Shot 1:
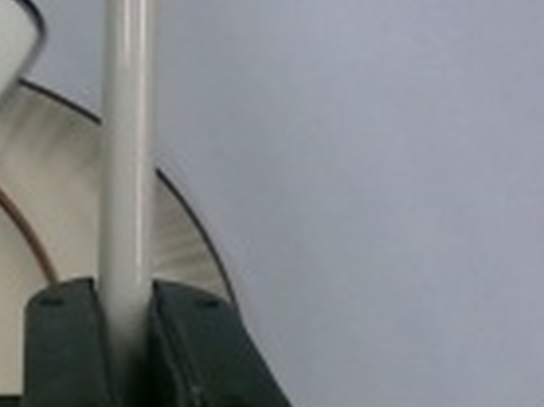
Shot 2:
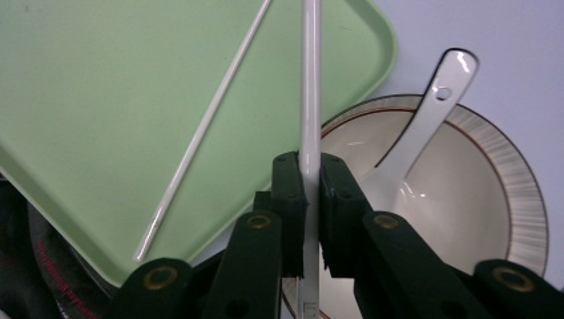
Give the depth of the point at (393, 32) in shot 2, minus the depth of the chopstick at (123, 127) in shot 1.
10.1 centimeters
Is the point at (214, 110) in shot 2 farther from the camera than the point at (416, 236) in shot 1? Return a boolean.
False
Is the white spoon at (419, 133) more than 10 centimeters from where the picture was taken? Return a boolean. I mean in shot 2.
True
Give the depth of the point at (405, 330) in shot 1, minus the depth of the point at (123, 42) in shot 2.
7.1 centimeters
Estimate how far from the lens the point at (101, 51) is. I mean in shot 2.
20.7 centimeters
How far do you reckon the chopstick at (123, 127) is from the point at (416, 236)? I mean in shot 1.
18.9 centimeters
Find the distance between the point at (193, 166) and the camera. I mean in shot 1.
24.5 centimeters
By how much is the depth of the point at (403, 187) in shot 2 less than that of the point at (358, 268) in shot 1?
8.0 centimeters
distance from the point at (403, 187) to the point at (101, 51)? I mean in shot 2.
23.2 centimeters
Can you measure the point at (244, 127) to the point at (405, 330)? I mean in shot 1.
8.2 centimeters
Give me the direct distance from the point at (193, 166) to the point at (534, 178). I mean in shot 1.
11.2 centimeters
